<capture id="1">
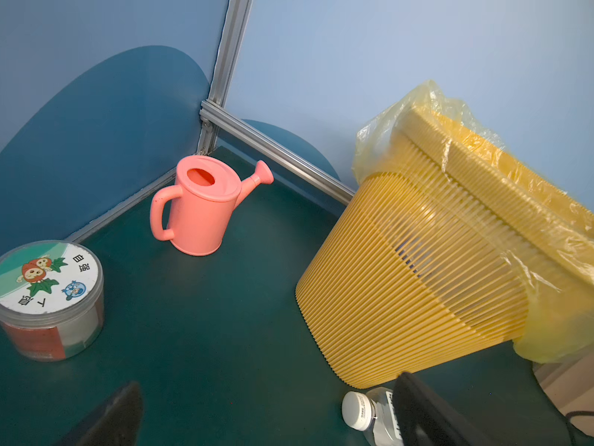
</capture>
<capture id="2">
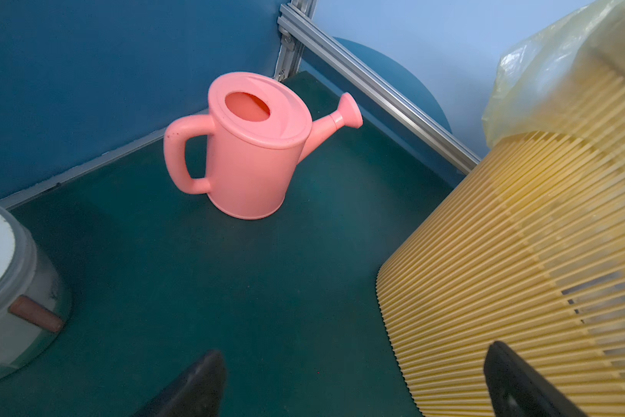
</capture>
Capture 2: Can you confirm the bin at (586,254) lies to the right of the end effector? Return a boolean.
true
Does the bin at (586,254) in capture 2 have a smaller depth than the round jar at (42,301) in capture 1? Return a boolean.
true
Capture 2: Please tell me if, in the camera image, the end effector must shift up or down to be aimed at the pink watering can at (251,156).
up
